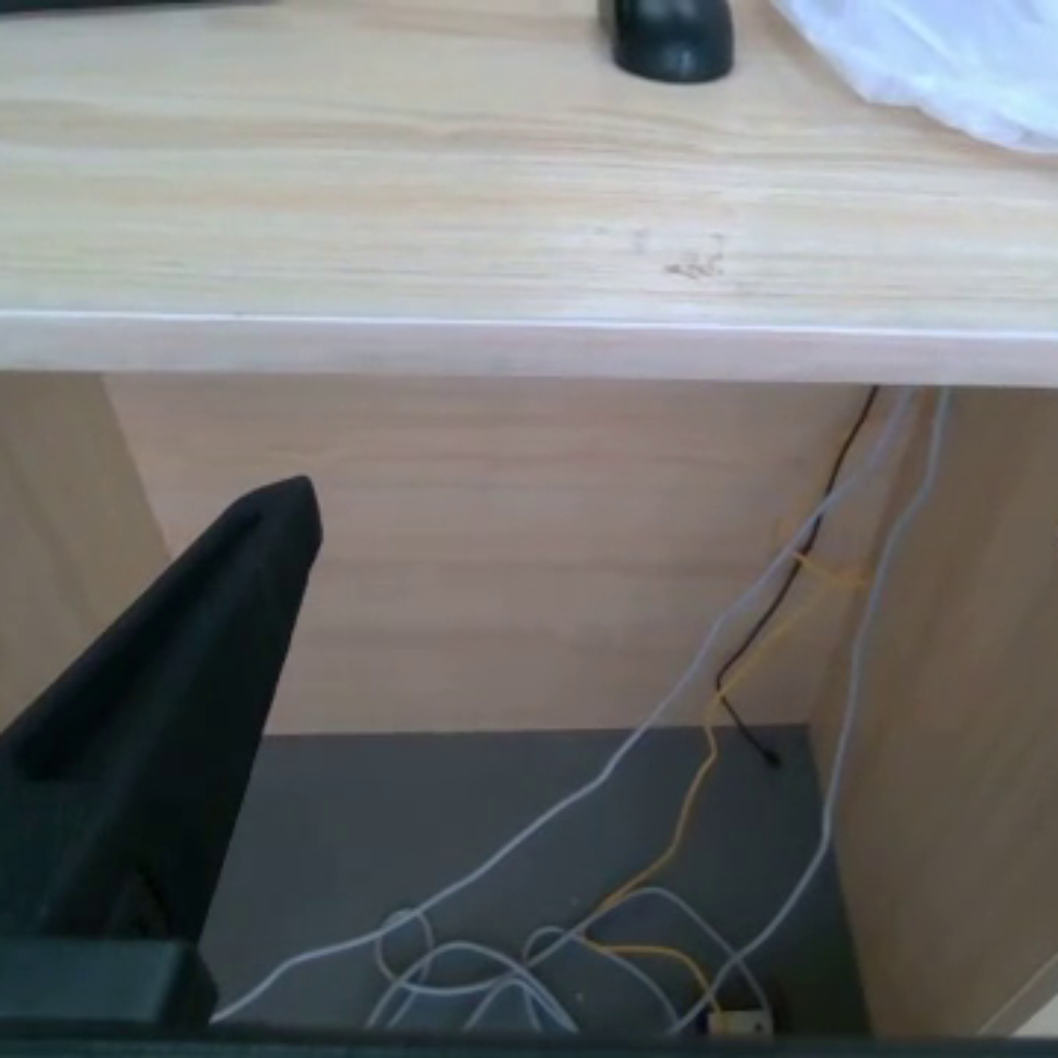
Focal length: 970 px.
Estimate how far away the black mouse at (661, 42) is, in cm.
39.3
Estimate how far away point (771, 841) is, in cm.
118.1
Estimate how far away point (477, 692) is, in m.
1.20
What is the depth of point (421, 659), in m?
1.14
